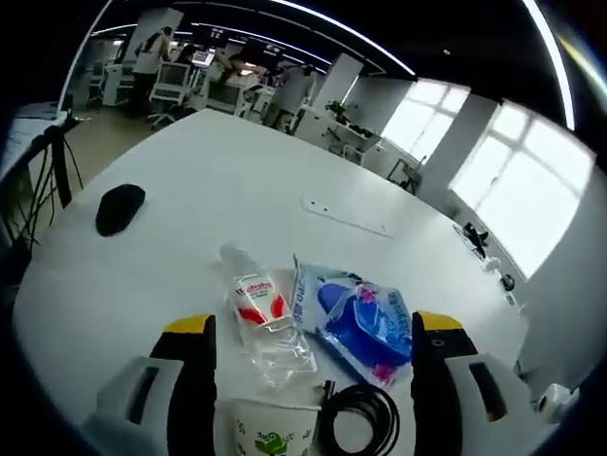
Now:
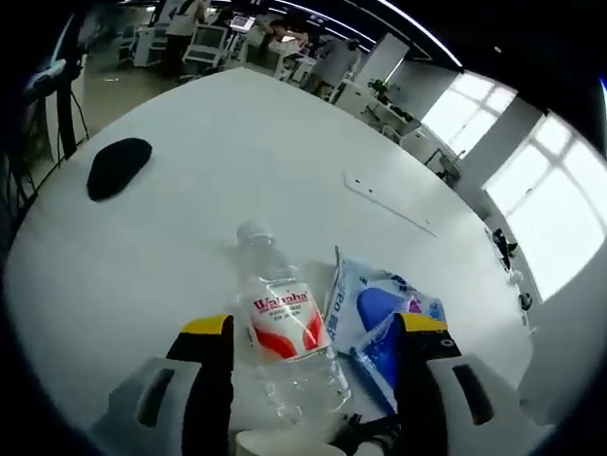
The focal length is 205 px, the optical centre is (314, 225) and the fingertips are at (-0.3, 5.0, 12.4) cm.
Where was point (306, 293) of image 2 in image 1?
[271, 283]
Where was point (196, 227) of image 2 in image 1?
[188, 250]
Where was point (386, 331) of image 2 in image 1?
[341, 312]
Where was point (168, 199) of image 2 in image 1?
[164, 231]
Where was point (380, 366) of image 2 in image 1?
[343, 341]
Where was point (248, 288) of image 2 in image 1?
[231, 283]
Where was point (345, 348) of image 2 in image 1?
[311, 328]
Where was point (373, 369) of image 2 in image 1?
[337, 343]
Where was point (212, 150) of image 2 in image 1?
[193, 190]
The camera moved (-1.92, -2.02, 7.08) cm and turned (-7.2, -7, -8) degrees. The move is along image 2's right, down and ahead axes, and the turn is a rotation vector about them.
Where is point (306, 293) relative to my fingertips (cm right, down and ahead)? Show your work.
Match in image 1: (271, 283)
Lens distortion: small
Without the rotation = (271, 283) rotated by (7.2, 7, 8) degrees = (292, 251)
Disparity in y = 251 − 293 = -42 px
Pixels from centre = 251 − 225 = 26 px
Depth = (focal length × move down − pixels from centre × move ahead) / disparity = (205 × (-2.02) − 26 × 7.08) / (-42) = (-414.1 − 184.08) / (-42) = -598.18 / (-42) = 14.2 cm
Right of the camera ≈ -0.6 cm
Down from the camera ≈ 4.9 cm
Offset = (right, down, depth) − fingertips = (-0.6, 4.9, 14.2) − (-0.3, 5.0, 12.4) = (-0.3, -0.1, 1.8) cm
Would closing now pinch that exact spot? no
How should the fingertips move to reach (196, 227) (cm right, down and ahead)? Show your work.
Match in image 1: (188, 250)
Lens distortion: too large to triangulate
Depth ≈ 18.2 cm
Right of the camera ≈ -11.8 cm
Down from the camera ≈ 0.2 cm
Offset = (right, down, depth) − fingertips = (-11.8, 0.2, 18.2) − (-0.3, 5.0, 12.4) = (-11.5, -4.8, 5.8) cm
Would closing now pinch that exact spot? no
